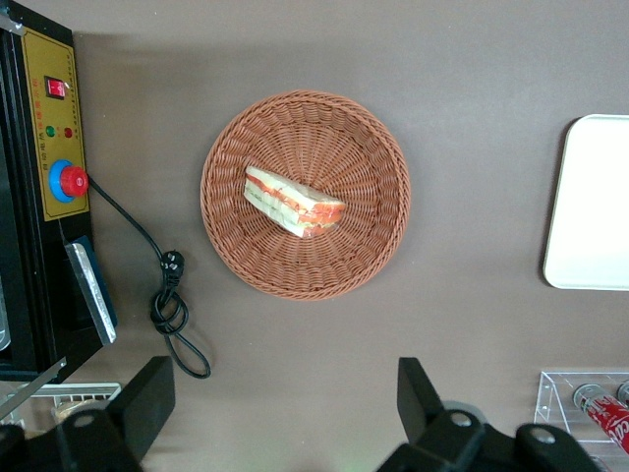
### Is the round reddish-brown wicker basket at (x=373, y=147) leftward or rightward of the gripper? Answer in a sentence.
Relative to my fingers, the round reddish-brown wicker basket is on my right.

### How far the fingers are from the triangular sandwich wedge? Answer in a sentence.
The triangular sandwich wedge lies roughly 0.325 metres from the fingertips.

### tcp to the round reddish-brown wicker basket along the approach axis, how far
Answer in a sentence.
The axial distance from the jaws to the round reddish-brown wicker basket is 0.396 metres.

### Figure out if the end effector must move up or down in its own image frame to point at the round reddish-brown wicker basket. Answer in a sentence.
In this camera frame, the fingers aim at the round reddish-brown wicker basket once they move up.

